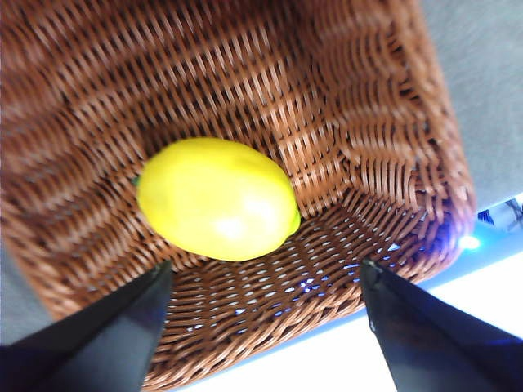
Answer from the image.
* **the lemon size along longest axis:** 3.2 inches
* **range to the lemon:** 6.5 inches
* **the lemon grip opening:** 2.2 inches
